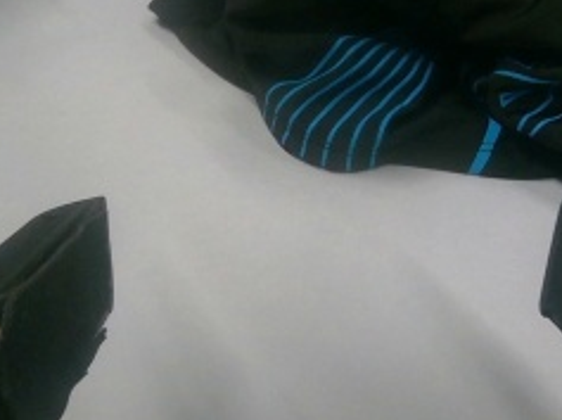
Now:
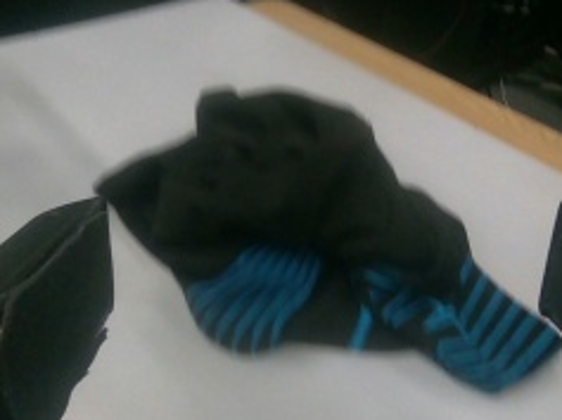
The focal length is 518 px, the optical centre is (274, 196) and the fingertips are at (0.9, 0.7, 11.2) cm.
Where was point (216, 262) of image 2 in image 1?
[305, 52]
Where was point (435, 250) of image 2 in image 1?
out of view
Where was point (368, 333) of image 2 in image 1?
[496, 149]
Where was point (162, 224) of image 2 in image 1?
out of view
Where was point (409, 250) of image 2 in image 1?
out of view
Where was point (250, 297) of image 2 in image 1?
[349, 96]
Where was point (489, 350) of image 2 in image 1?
out of view
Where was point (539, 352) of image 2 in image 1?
out of view
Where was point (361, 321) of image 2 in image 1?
[487, 134]
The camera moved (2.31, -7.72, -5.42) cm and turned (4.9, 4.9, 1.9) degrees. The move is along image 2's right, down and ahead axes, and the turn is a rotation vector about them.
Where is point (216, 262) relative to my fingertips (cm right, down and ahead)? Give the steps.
Same point in image 1: (305, 52)
Lens distortion: small
Corrected for the turn = (305, 52) rotated by (-4.9, -4.9, -1.9) degrees = (257, 99)
Disparity in y = 99 - 262 = -163 px
Pixels from centre = 99 - 196 = -97 px
Depth = (focal length · move down - pixels from centre · move ahead) / disparity = (518 · (-7.72) - (-97) · (-5.42)) / (-163) = (-3998.96 - 525.74) / (-163) = -4524.7 / (-163) = 27.8 cm
Right of the camera = (x - centre x) · depth / focal length = (216 - 274) · 27.8 / 518 = -3.1 cm
Down from the camera = (y - centre y) · depth / focal length = (262 - 196) · 27.8 / 518 = 3.5 cm
Offset = (right, down, depth) - fingertips = (-3.1, 3.5, 27.8) - (0.9, 0.7, 11.2) = (-4.0, 2.8, 16.6) cm
Would closing now pinch that exact spot? no
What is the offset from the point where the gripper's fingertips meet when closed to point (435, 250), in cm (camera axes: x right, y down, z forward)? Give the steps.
Same point in image 1: out of view, so can't triangulate
Depth by eye ≈ 26.8 cm
Right of the camera = (x - centre x) · depth / focal length = (435 - 274) · 26.8 / 518 = 8.3 cm
Down from the camera = (y - centre y) · depth / focal length = (250 - 196) · 26.8 / 518 = 2.8 cm
Offset = (right, down, depth) - fingertips = (8.3, 2.8, 26.8) - (0.9, 0.7, 11.2) = (7.4, 2.1, 15.6) cm
Would closing now pinch that exact spot? no
